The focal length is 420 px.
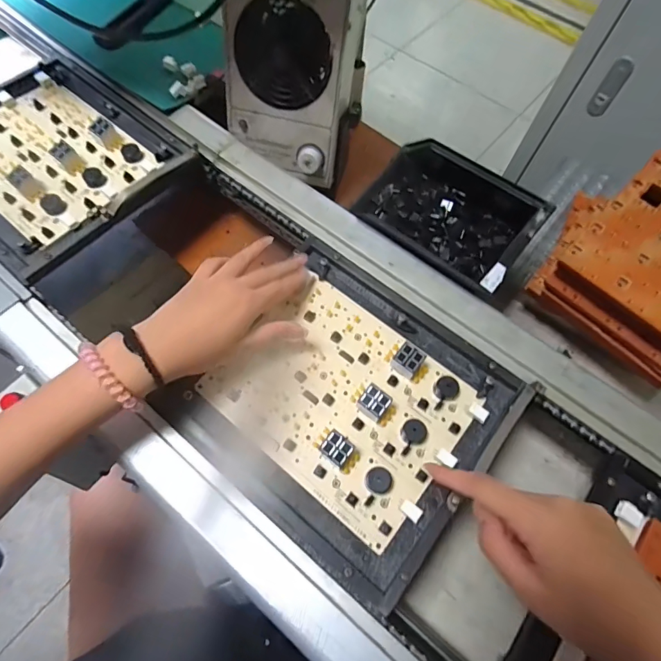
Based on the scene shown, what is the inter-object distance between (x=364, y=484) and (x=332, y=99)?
417 millimetres

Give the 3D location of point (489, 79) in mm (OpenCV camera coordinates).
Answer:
(535, -845, 1419)

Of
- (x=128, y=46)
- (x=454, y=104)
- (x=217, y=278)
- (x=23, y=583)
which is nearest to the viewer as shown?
(x=217, y=278)

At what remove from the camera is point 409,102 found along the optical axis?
1566mm

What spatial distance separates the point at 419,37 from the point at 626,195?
1.469 metres

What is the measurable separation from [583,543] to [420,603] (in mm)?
223

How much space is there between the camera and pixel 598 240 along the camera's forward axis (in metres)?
0.420

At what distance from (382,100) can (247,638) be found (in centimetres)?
167.7

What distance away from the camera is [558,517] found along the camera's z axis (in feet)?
0.826

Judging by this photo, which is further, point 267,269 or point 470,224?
point 470,224

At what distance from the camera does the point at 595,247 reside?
41.8 centimetres

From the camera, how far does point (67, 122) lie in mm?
505

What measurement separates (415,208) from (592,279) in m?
0.201

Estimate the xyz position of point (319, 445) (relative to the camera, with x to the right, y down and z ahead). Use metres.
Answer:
(-0.009, 0.101, 0.370)

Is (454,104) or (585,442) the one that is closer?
(585,442)

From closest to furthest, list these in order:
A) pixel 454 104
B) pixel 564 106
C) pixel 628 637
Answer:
pixel 628 637
pixel 564 106
pixel 454 104

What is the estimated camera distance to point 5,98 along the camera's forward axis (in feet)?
1.662

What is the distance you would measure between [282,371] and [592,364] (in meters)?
0.377

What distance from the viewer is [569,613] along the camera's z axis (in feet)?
0.761

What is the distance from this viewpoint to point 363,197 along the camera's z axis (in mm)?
507

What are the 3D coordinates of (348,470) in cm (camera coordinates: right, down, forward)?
(1.6, 12.0, 36.3)

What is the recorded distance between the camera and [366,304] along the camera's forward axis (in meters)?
0.433

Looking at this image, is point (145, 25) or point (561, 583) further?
point (145, 25)
